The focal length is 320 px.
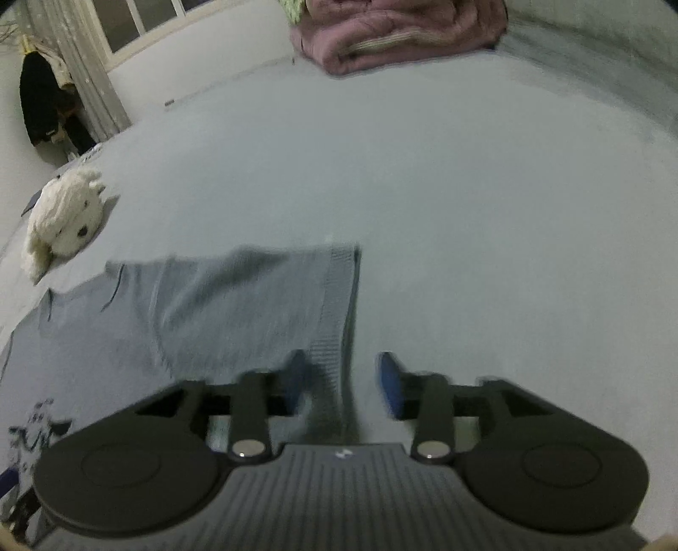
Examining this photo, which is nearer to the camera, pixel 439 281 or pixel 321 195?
pixel 439 281

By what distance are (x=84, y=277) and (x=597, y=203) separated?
56.8cm

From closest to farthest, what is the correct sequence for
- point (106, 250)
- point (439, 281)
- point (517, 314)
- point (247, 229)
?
point (517, 314)
point (439, 281)
point (247, 229)
point (106, 250)

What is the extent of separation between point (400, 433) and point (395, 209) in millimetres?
170

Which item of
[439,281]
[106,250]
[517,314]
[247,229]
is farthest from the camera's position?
[106,250]

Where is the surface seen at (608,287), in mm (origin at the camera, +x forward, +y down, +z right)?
(150, 4, 174)

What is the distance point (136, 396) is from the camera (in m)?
0.179

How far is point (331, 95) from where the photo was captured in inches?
19.22

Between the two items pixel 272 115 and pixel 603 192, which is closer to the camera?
pixel 603 192

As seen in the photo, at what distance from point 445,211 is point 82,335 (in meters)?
0.360

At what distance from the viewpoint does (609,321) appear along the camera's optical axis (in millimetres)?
137

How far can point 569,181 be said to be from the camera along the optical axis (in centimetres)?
21.7

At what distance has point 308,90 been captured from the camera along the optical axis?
1.778ft

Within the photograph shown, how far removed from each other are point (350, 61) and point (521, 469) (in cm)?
73.5

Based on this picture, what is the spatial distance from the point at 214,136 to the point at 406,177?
1.323ft

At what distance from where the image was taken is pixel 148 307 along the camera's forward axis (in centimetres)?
23.4

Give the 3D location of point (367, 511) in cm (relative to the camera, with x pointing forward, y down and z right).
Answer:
(4.1, 3.7, 0.4)

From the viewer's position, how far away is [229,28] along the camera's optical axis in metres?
1.517

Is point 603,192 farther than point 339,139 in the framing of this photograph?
No

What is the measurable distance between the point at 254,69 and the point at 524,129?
105.5 centimetres

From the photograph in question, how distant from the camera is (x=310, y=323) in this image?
0.189 meters

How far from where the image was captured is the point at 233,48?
1634 millimetres

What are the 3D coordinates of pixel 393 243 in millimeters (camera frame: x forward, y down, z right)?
(220, -26, 36)
